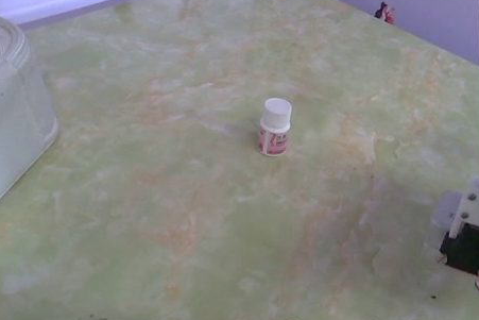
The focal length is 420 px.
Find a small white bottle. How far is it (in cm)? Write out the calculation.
Location: (275, 123)
Edges: (272, 155), (278, 99)
Span in the image = sqrt((278 - 272)^2 + (155 - 99)^2) = 56 px
True span: about 5.4 cm
Depth = focal length * true span / span in the image = 420 * 5.4 / 56 = 40.5 cm
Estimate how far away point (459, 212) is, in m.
0.17
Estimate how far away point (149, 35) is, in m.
0.53
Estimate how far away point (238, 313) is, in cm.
30.1
